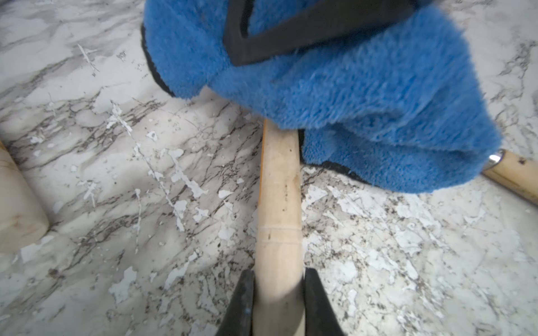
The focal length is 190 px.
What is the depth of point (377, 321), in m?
0.108
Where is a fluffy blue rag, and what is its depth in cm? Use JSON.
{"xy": [382, 95], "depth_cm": 6.0}
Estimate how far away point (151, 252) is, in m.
0.115
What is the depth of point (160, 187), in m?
0.131
